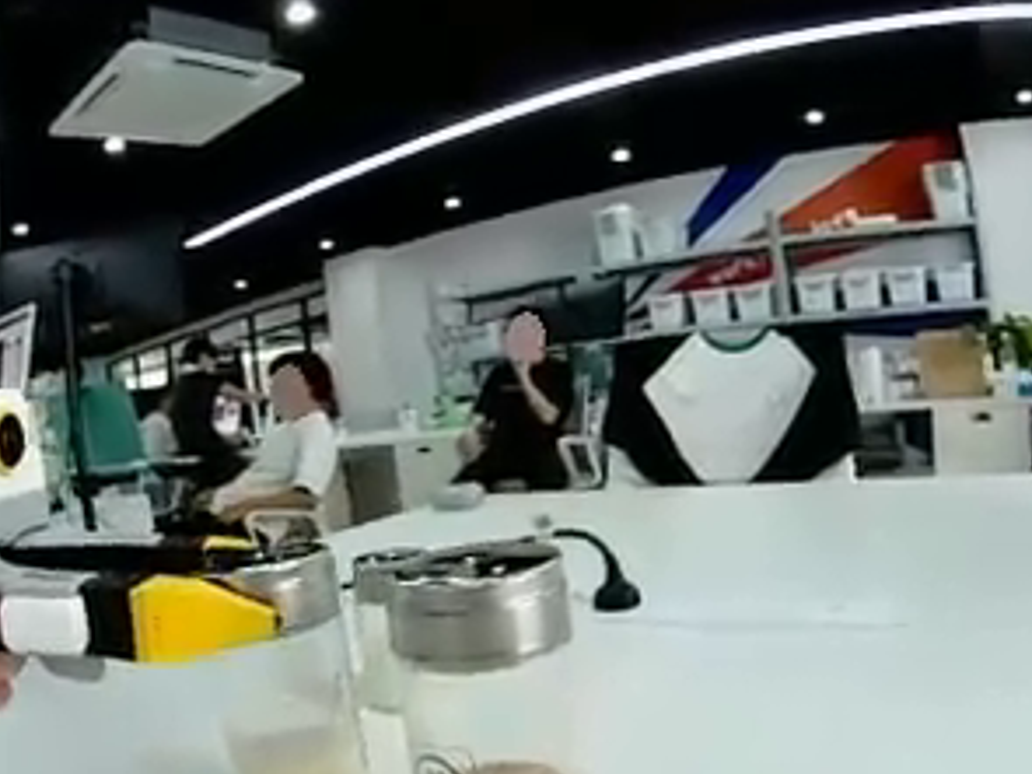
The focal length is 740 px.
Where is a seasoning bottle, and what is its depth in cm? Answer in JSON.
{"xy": [481, 614], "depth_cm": 19.2}
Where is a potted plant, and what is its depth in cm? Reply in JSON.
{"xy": [1016, 341], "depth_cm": 237.8}
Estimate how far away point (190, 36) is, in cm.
250.0
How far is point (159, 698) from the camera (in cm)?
46.1
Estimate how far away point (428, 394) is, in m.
5.856
